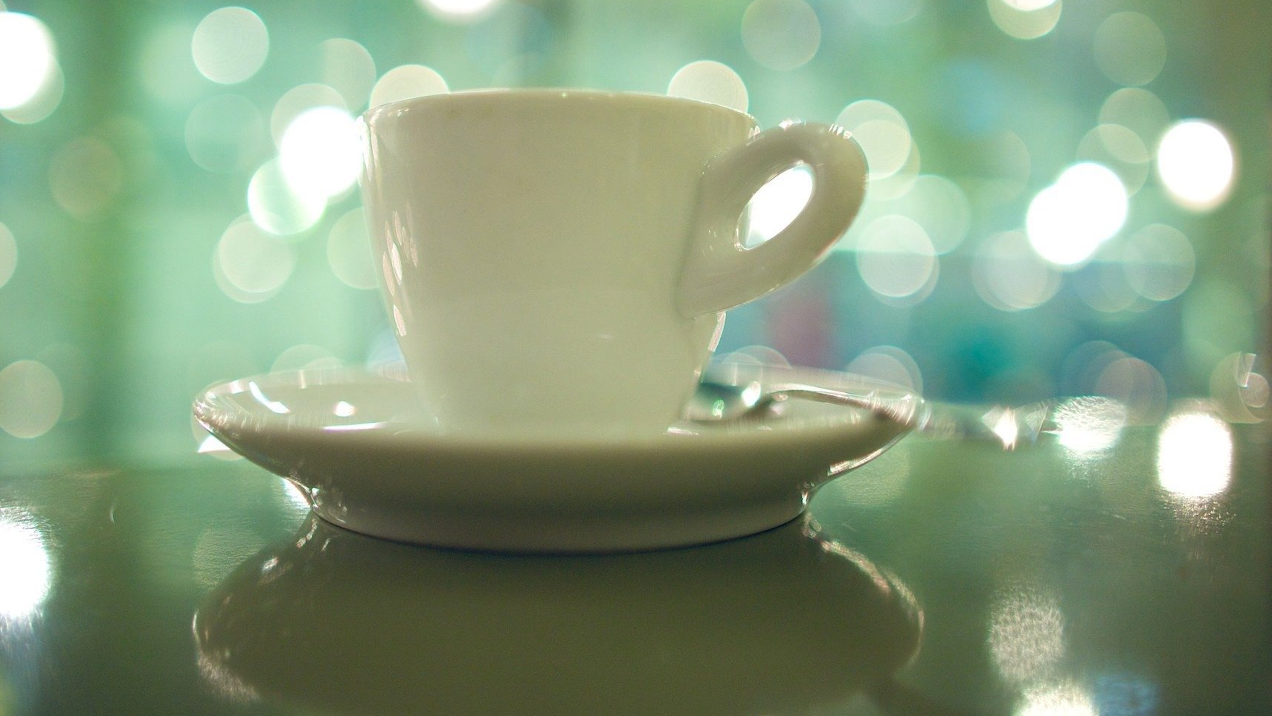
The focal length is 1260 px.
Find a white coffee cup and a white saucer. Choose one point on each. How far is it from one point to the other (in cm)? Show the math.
White coffee cup: at (581, 248), depth ≈ 21.6 cm
White saucer: at (553, 476), depth ≈ 16.9 cm
Difference in the image plane ≈ 3.2 cm
Depth difference = 21.6 - 16.9 = 4.7 cm
Distance = sqrt(difference in the image plane^2 + depth difference^2) = sqrt(3.2^2 + 4.7^2) = 5.7 cm
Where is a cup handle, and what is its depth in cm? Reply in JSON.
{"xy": [790, 245], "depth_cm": 21.2}
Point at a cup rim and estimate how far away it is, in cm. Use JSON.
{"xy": [551, 97], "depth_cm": 21.5}
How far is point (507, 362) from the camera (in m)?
0.221
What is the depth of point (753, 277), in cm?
21.8
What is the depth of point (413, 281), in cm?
22.9
